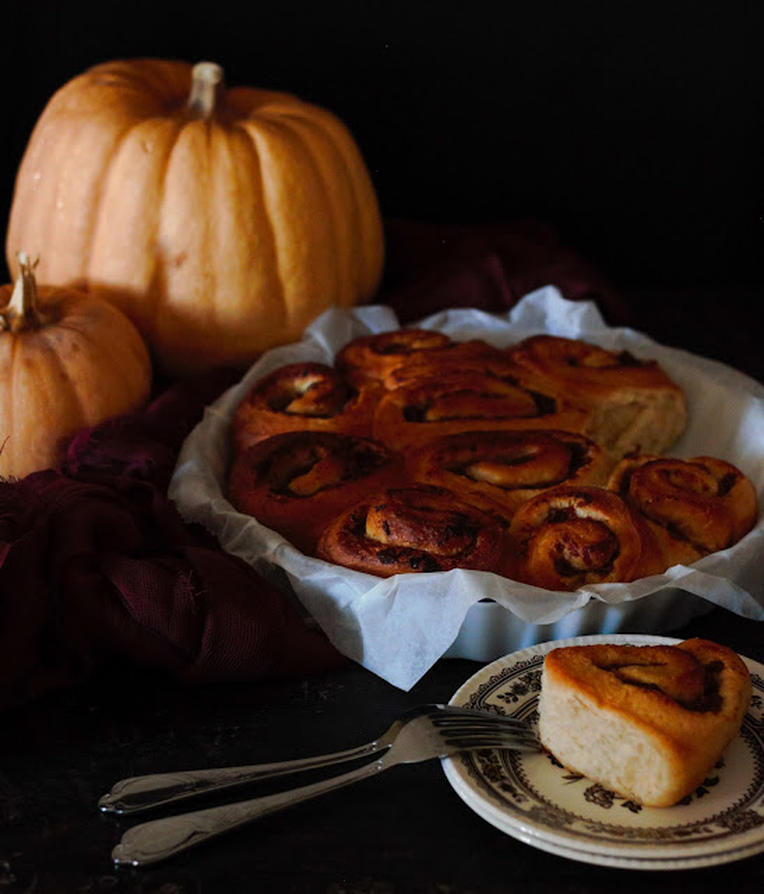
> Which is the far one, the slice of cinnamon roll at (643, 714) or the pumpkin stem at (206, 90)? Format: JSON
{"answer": "pumpkin stem"}
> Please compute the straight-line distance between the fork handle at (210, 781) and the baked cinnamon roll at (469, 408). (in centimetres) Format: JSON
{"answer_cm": 28.3}
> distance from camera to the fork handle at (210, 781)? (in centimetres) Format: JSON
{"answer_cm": 65.9}
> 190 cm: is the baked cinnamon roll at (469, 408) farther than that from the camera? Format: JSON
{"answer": false}
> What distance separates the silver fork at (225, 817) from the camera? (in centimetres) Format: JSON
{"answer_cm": 64.3}
